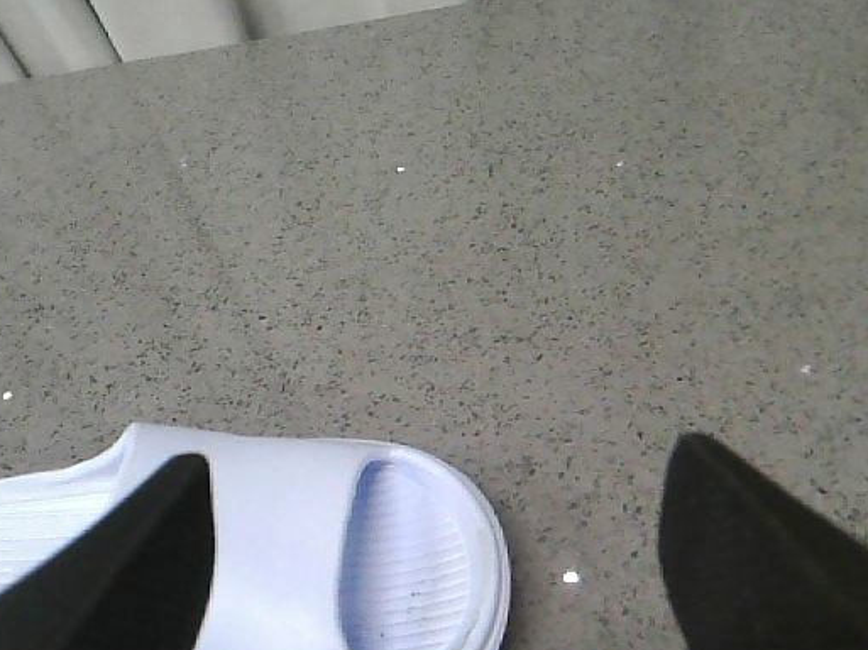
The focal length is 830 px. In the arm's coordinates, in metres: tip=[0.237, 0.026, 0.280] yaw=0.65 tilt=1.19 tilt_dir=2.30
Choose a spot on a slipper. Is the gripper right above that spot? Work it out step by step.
Slipper: pixel (317, 550)
Spot straight below the gripper: below the image
Offset right in the image ≈ -0.064 m
Offset up in the image ≈ 0.065 m
Image right, in the arm's axes = (cos(yaw), sin(yaw)) = (cos(0.65), sin(0.65)) = (0.796, 0.605)
Image up, in the arm's axes = (-sin(yaw), cos(yaw)) = (-0.605, 0.796)
Move = offset right * image right + offset up * image up = -0.064 * (0.796, 0.605) + 0.065 * (-0.605, 0.796) = (-0.090, 0.013) m
Goal = tip + move = (0.237, 0.026) + (-0.090, 0.013) = (0.147, 0.039) m
Distance to move = sqrt((-0.090)^2 + 0.013^2) = 0.091 m
Lined up (within 0.02 m)? 0.091 >= 0.02, so no
